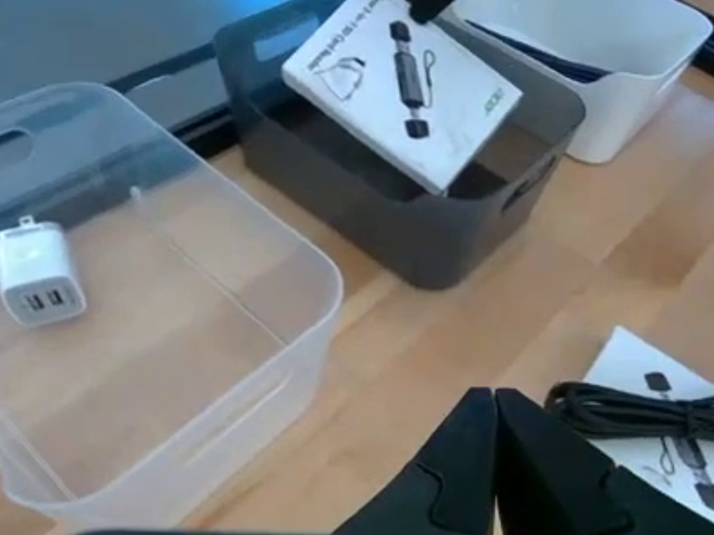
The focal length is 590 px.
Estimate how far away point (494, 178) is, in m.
0.415
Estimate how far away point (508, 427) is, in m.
0.087
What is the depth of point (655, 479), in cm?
28.3
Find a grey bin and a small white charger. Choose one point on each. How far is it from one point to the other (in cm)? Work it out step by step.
Grey bin: at (429, 235), depth ≈ 30.9 cm
Small white charger: at (40, 290), depth ≈ 27.7 cm
Gap in the image plane ≈ 18.8 cm
Depth gap = 30.9 - 27.7 = 3.2 cm
Straight-line distance = sqrt(gap in the image plane^2 + depth gap^2) = sqrt(18.8^2 + 3.2^2) = 19.1 cm
